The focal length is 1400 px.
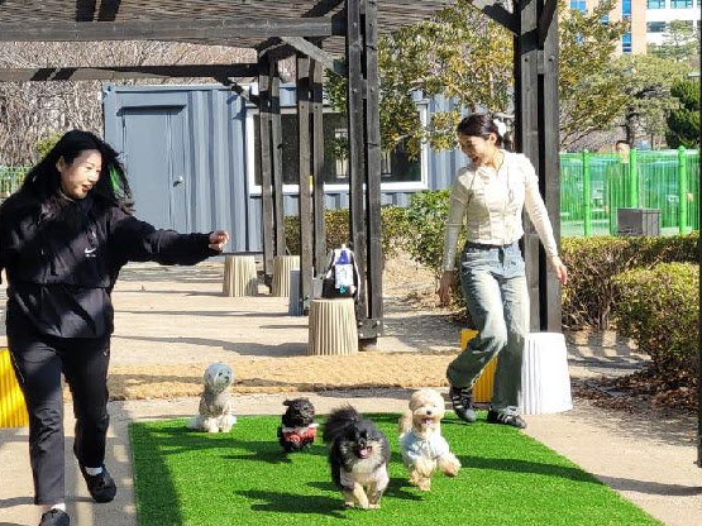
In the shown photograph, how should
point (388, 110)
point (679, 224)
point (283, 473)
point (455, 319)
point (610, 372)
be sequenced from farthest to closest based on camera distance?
1. point (679, 224)
2. point (388, 110)
3. point (455, 319)
4. point (610, 372)
5. point (283, 473)

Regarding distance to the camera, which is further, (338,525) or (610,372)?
(610,372)

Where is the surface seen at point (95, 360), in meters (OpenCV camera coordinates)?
(-1.16, 0.44, 6.32)

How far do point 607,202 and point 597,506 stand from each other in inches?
914

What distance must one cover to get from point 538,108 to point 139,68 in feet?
32.8

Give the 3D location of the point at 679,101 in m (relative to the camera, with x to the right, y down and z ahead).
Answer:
(12.00, -5.89, 51.27)

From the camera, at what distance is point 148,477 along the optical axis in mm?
7423

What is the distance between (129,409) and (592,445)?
3.47 meters

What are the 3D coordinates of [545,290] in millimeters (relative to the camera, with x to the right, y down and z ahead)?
(1391, 194, 10020)

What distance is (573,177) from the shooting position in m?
29.5

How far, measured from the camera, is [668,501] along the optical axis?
6.73 meters

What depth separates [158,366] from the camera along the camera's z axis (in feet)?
39.7

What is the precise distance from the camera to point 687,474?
7314 mm

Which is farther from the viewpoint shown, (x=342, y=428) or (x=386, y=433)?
(x=386, y=433)

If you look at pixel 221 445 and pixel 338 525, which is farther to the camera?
pixel 221 445

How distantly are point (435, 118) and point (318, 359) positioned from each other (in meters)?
11.3

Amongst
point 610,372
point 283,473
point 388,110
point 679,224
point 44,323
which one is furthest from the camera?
point 679,224

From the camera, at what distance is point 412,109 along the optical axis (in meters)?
22.9

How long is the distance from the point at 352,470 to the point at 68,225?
5.54 feet

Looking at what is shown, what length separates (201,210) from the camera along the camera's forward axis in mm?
28616

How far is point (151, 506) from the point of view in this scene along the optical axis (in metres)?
6.72

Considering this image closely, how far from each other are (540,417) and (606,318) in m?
4.79

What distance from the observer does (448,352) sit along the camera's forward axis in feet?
41.2
